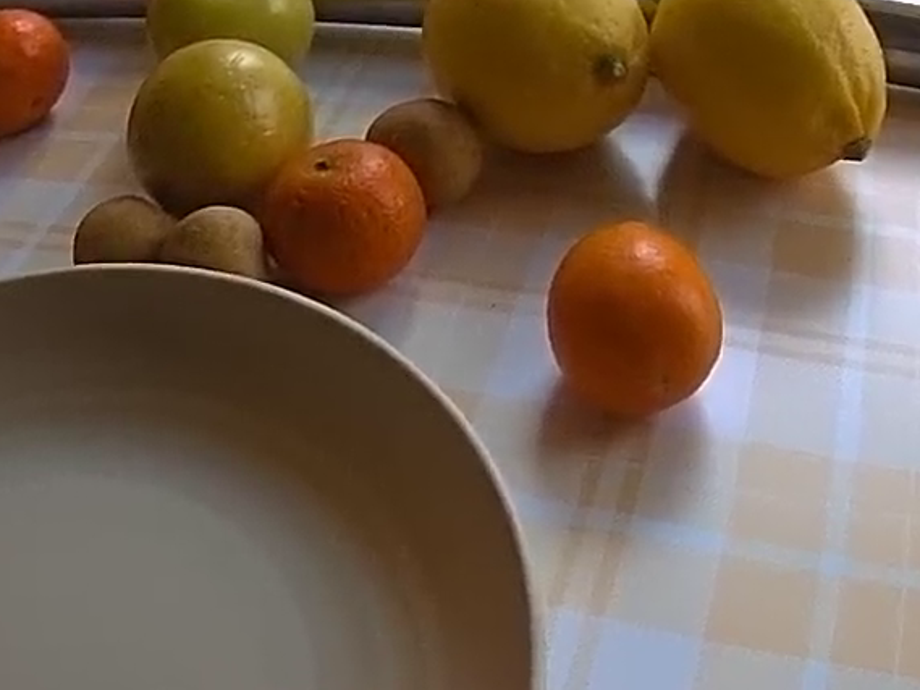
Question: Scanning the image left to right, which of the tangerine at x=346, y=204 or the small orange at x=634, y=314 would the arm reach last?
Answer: The small orange.

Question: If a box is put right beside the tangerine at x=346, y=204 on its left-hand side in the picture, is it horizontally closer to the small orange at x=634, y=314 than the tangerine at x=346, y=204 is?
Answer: No.

